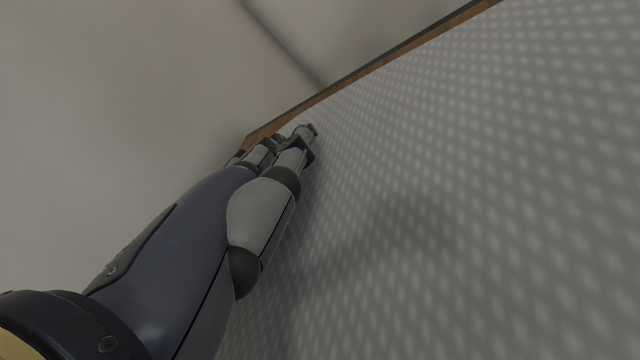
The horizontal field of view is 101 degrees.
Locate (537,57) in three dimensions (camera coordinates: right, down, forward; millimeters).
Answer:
(86, -48, 105)

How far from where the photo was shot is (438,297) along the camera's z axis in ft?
0.269

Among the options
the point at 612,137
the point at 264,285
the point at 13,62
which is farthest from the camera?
the point at 13,62

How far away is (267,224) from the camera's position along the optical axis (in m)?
0.104

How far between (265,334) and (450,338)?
84 millimetres

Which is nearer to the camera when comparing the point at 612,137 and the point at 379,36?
the point at 612,137

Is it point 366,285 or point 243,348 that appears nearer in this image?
point 366,285

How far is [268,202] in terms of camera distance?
4.29 inches

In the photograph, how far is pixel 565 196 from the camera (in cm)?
7.4

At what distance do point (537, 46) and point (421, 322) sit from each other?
0.116 m

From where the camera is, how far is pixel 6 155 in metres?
0.225

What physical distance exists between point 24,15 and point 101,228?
0.690 feet

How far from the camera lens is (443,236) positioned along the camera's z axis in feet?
0.301

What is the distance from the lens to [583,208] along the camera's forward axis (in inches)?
2.75

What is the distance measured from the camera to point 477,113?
0.364 feet

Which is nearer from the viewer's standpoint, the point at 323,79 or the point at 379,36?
the point at 379,36

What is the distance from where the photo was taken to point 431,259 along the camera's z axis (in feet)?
0.296

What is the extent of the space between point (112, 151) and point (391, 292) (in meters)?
0.309

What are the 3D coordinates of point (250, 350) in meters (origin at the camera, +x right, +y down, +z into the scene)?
(-0.032, 0.080, 0.125)

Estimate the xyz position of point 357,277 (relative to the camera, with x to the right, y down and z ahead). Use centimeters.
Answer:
(1.5, 3.9, 10.7)

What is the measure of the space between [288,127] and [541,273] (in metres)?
0.218

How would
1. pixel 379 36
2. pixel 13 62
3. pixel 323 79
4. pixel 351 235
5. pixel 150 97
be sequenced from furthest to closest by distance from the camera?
pixel 323 79 > pixel 379 36 > pixel 150 97 > pixel 13 62 > pixel 351 235

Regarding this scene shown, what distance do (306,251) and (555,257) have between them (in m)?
0.097
